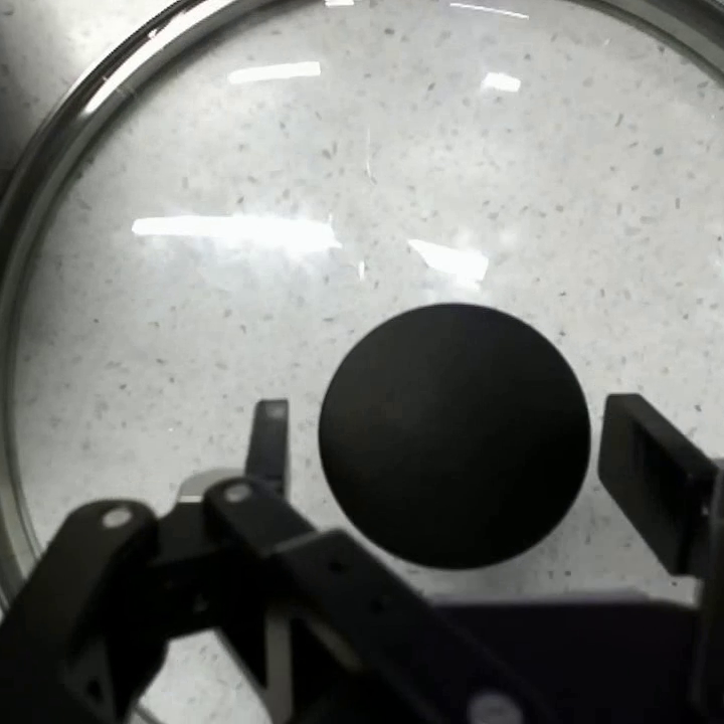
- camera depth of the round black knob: 157 millimetres
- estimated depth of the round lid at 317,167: 223 millimetres
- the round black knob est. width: 57 millimetres
